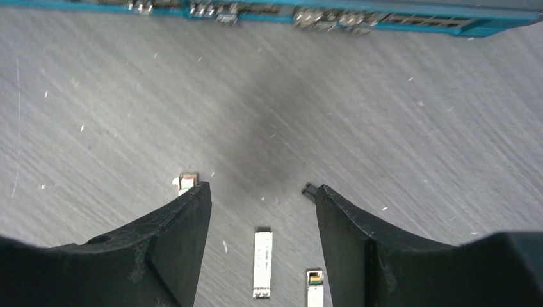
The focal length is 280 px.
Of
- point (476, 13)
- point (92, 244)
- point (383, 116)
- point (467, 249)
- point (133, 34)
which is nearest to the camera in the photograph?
point (467, 249)

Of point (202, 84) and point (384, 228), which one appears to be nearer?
point (384, 228)

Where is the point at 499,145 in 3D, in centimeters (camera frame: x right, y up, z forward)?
(19.6, 1.0, 23.2)

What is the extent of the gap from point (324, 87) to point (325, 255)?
0.136m

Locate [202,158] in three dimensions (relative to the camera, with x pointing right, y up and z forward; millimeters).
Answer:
(-51, -1, 216)

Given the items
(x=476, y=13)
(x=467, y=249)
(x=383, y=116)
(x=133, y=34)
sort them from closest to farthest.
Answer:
(x=467, y=249), (x=476, y=13), (x=133, y=34), (x=383, y=116)

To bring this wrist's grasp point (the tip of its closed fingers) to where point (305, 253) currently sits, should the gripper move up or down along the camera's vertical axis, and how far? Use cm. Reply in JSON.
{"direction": "down", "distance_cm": 6.3}

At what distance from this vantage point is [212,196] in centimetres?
22.1

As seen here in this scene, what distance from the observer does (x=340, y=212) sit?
100mm

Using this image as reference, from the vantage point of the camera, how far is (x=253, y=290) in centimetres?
23.3

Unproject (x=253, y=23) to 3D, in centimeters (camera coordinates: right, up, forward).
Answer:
(-1.1, 10.0, 20.6)

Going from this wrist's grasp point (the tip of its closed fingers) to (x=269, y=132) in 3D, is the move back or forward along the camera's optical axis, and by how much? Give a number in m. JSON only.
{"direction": "forward", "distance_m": 0.068}

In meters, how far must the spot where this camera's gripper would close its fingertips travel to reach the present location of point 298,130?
0.084

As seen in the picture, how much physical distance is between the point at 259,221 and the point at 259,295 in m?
0.064

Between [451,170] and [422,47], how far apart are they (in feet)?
0.343

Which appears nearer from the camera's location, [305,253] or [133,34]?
[133,34]

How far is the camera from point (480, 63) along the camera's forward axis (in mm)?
222

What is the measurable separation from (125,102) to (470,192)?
291 millimetres

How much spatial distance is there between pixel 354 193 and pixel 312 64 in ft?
0.359

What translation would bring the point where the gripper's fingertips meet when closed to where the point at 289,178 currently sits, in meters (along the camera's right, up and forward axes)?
(0.020, 0.000, 0.074)

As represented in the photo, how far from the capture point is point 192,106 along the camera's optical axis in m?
0.211

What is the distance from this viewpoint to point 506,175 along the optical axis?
9.27 inches

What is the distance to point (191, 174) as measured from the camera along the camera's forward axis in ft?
0.713

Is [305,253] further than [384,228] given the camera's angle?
Yes

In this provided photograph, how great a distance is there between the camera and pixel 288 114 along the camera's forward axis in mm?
216

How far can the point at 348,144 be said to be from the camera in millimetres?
223

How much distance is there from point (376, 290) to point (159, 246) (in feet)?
0.194
